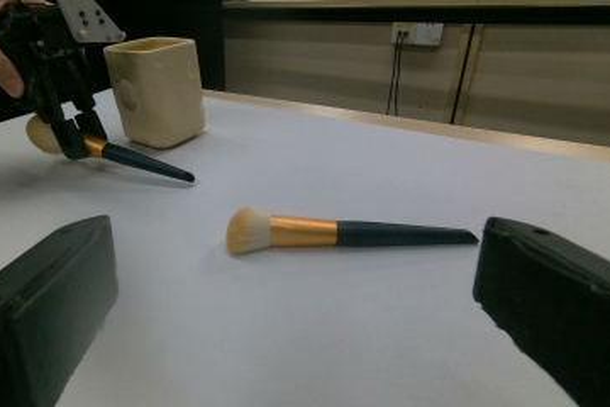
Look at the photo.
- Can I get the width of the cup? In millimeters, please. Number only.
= 94
